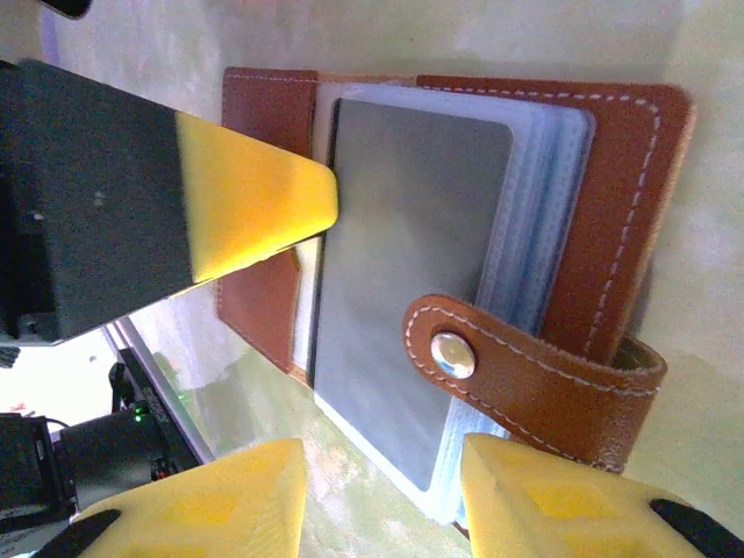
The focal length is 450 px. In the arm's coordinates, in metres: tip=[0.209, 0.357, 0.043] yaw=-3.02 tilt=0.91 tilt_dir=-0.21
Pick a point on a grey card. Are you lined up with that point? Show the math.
Grey card: at (420, 173)
Where the gripper would land if lowered straight down: (436, 431)
Gap right in the picture ≈ -0.005 m
Gap up in the picture ≈ 0.058 m
Picture right, in the arm's axes = (cos(yaw), sin(yaw)) = (cos(-3.02), sin(-3.02)) = (-0.993, -0.121)
Picture up, in the arm's axes = (-sin(yaw), cos(yaw)) = (0.121, -0.993)
Move = gap right * picture right + gap up * picture up = -0.005 * (-0.993, -0.121) + 0.058 * (0.121, -0.993) = (0.012, -0.057) m
New position = tip + move = (0.209, 0.357) + (0.012, -0.057) = (0.221, 0.300) m
Length of the move = sqrt(0.012^2 + (-0.057)^2) = 0.058 m
Lined up (within 0.02 m)? 0.058 >= 0.02, so no
